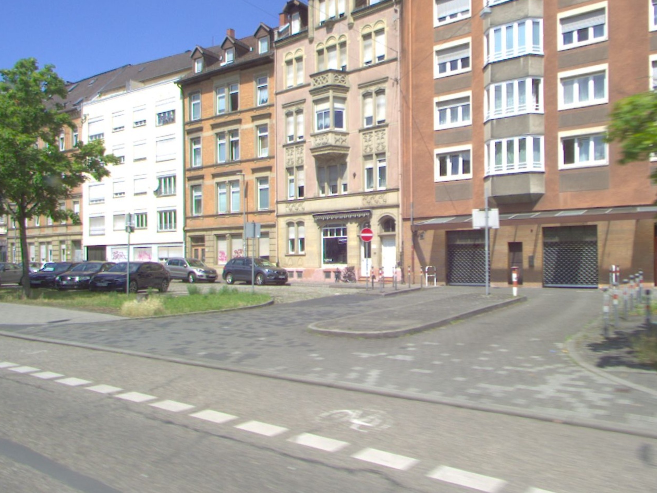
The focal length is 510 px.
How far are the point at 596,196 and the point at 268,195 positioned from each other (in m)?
21.4

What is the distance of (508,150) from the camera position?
2466 cm

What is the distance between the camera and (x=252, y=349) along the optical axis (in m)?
9.67

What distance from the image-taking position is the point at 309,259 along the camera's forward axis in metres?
33.2

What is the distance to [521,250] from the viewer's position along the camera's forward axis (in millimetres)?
24777

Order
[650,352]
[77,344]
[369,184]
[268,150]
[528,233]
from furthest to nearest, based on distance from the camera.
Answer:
[268,150] → [369,184] → [528,233] → [77,344] → [650,352]

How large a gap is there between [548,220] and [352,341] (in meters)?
15.3

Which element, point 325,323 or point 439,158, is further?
point 439,158

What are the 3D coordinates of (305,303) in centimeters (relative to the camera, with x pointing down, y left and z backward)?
(208, 85, -1955)

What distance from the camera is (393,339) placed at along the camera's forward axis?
10119mm

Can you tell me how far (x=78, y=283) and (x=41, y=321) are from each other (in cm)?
1117

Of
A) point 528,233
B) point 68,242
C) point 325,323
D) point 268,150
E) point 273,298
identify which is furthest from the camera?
point 68,242

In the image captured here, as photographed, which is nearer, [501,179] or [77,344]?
[77,344]

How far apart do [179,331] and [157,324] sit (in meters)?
1.60

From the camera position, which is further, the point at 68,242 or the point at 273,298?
the point at 68,242

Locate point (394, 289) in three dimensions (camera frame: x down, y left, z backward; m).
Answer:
(1.99, -3.16, -24.20)

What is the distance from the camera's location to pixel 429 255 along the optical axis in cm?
2760

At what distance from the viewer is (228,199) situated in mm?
38069

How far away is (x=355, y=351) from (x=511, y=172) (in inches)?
710

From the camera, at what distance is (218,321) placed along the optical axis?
1376 cm

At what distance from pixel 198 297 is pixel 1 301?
668cm

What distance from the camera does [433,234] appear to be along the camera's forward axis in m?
27.5

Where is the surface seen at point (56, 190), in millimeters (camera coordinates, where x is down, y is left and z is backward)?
(-1866, 9420, -18730)
